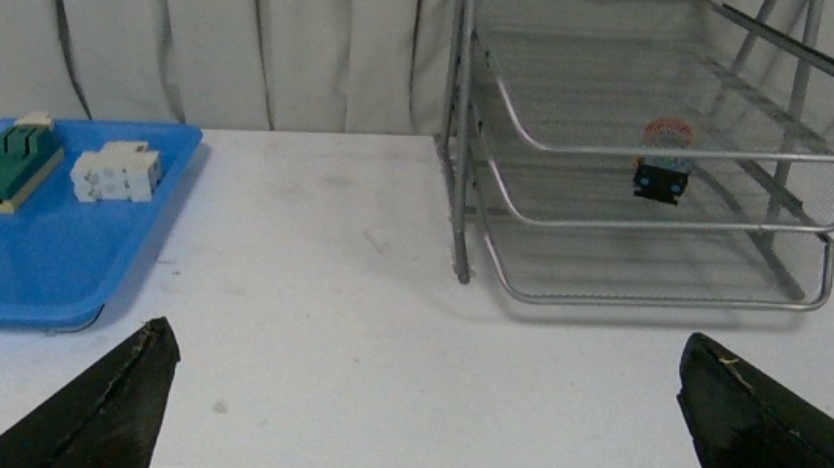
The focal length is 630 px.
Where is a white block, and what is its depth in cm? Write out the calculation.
Position in the image: (117, 172)
Endpoints: (71, 171), (161, 171)
Size in the image = 161 - 71 = 90 px
Physical size ≈ 8.6 cm
Distance from the camera = focal length × physical size / size in the image = 630 × 8.6 / 90 = 60.2 cm
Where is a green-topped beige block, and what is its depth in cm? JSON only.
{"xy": [14, 166], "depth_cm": 62.0}
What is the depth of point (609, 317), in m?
0.498
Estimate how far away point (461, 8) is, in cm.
58.7
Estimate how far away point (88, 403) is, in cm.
7.7
